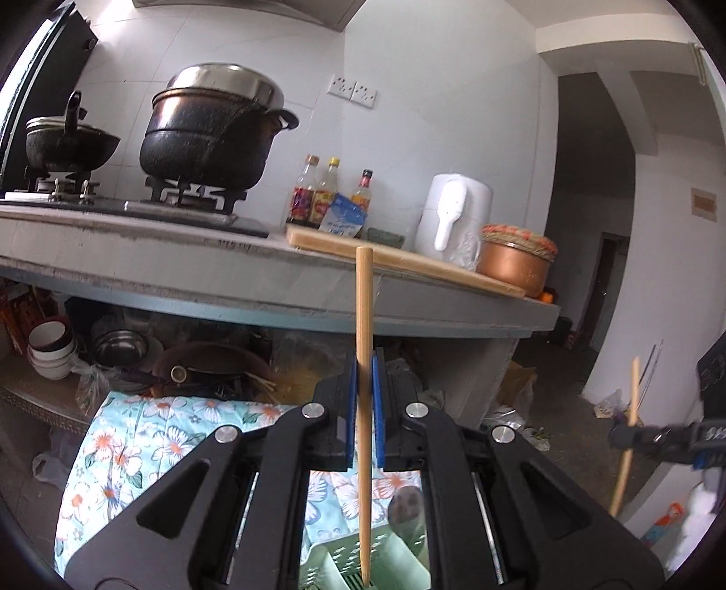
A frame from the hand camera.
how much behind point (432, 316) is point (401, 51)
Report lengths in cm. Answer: about 38.2 centimeters
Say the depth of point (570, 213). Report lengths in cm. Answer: about 381.4 centimeters
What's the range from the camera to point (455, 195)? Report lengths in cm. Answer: about 78.1 centimeters
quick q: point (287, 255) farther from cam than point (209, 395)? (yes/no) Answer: no
